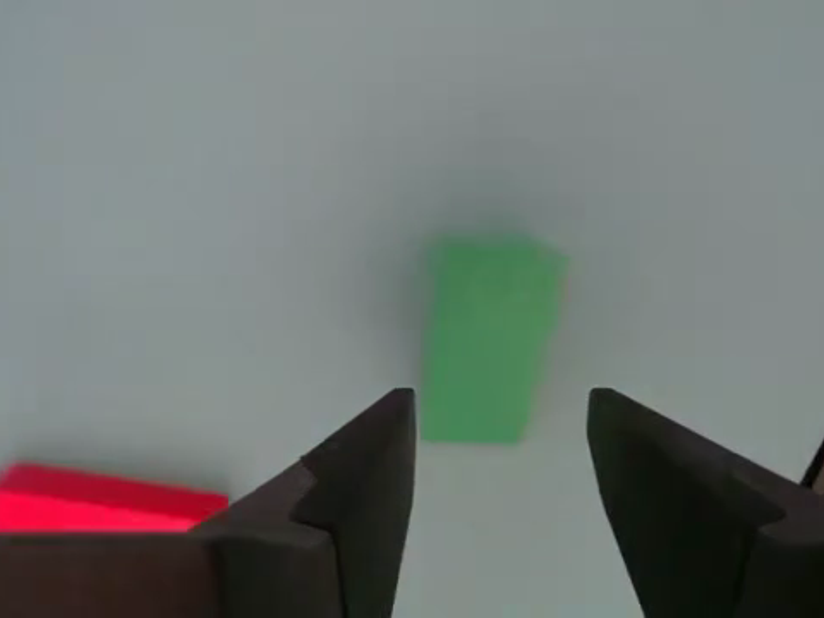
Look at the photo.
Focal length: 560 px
Operator: If the bright red bar block at [38, 498] were shoved straight away from the green block at [495, 273], which way would it slide in the camera's view, right or left?
Robot: left
Operator: Cropping away the upper part of the picture bit by bit, which of the bright red bar block at [38, 498] or the green block at [495, 273] is the last to remain?
Robot: the bright red bar block
